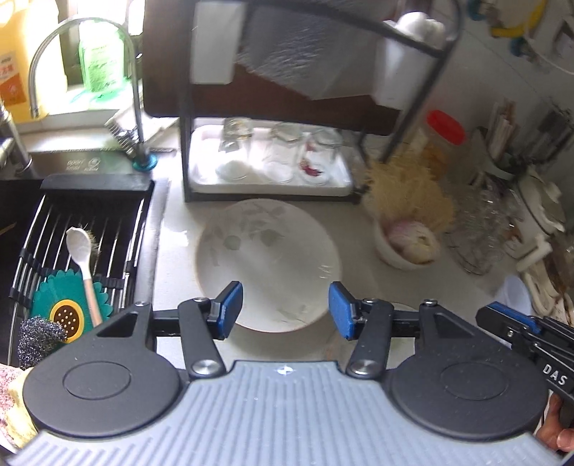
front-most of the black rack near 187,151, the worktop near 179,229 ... the black rack
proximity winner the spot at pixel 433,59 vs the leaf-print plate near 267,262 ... the spot at pixel 433,59
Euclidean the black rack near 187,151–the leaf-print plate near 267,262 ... 177 millimetres
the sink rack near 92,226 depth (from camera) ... 373 millimetres
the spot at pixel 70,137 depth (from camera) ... 382 millimetres
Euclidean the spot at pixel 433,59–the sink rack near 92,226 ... 557 millimetres
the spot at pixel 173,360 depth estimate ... 260 millimetres
